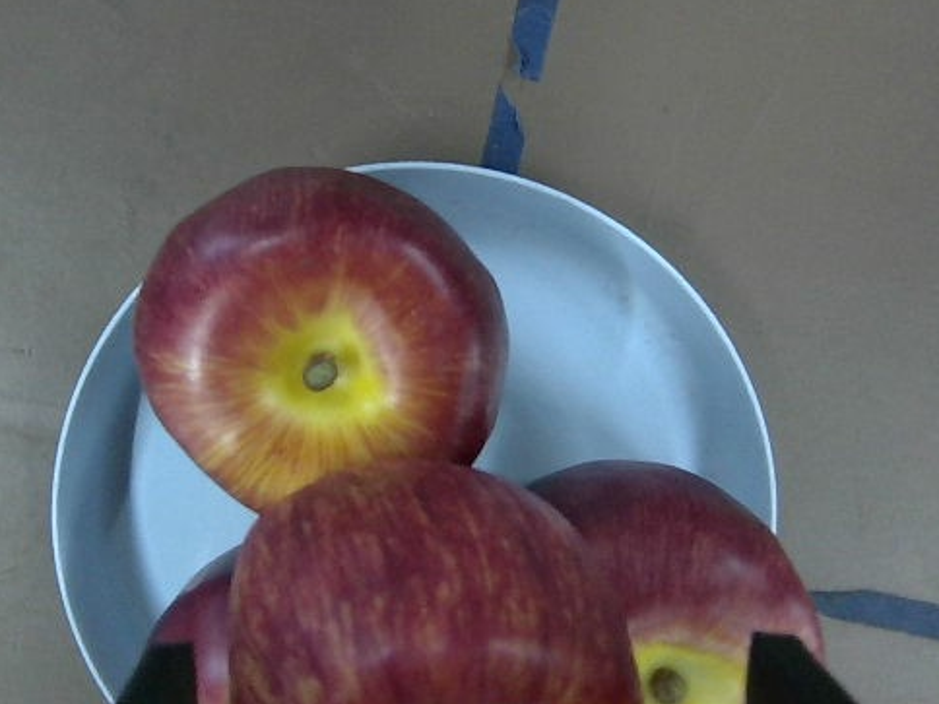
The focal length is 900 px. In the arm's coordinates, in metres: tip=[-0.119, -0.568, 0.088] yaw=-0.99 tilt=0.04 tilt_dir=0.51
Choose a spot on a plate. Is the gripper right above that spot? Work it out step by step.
Plate: pixel (625, 371)
Where the gripper would land: (466, 660)
Error right in the image ≈ 0.047 m
Error up in the image ≈ 0.043 m
Image right, in the arm's axes = (cos(yaw), sin(yaw)) = (cos(-0.99), sin(-0.99)) = (0.549, -0.836)
Image up, in the arm's axes = (-sin(yaw), cos(yaw)) = (0.836, 0.549)
Move = error right · image right + error up · image up = 0.047 · (0.549, -0.836) + 0.043 · (0.836, 0.549) = (0.062, -0.016) m
Target = tip + move = (-0.119, -0.568) + (0.062, -0.016) = (-0.057, -0.584) m
Length of the move = √(0.062² + (-0.016)²) = 0.064 m
Lined up (within 0.02 m)? 0.064 ≥ 0.02, so no
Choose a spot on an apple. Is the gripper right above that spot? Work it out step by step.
Apple: pixel (321, 328)
Where the gripper would land: (466, 660)
Error right in the image ≈ -0.025 m
Error up in the image ≈ 0.060 m
Image right, in the arm's axes = (cos(yaw), sin(yaw)) = (cos(-0.99), sin(-0.99)) = (0.549, -0.836)
Image up, in the arm's axes = (-sin(yaw), cos(yaw)) = (0.836, 0.549)
Move = error right · image right + error up · image up = -0.025 · (0.549, -0.836) + 0.060 · (0.836, 0.549) = (0.036, 0.054) m
Target = tip + move = (-0.119, -0.568) + (0.036, 0.054) = (-0.083, -0.514) m
Length of the move = √(0.036² + 0.054²) = 0.065 m
Lined up (within 0.02 m)? 0.065 ≥ 0.02, so no
